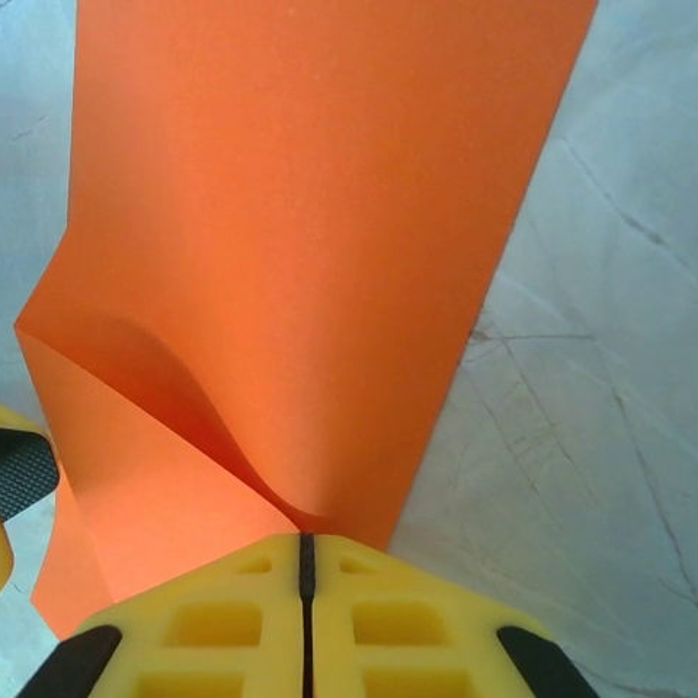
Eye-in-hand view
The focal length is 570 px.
To get the tool pointing straight at the orange paper located at (301,170), which way do I go and by how much? A rough figure will do. Don't use digits.
Left zero centimetres / up six centimetres.
Report the depth value at the orange paper located at (301,170). A rough figure will do. Don't use digits.
Nine centimetres.
